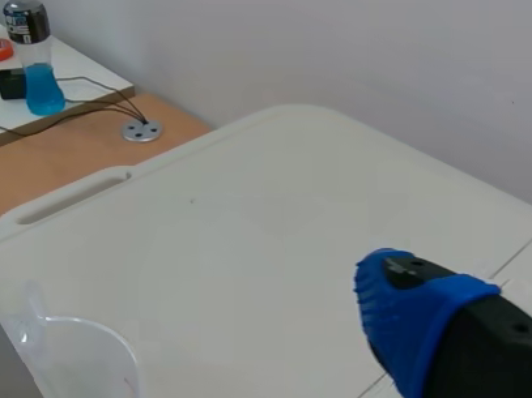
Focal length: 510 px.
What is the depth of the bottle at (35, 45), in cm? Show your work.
Physical size ≈ 5.8 cm
Endpoints: (16, 50), (49, 42)
Apparent size = √((49 - 16)² + (50 - 42)²) = 34 px
Depth = focal length · physical size / apparent size = 510 · 5.8 / 34 = 87.0 cm
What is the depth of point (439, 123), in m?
0.588
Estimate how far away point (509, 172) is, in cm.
55.4
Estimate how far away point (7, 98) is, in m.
0.968
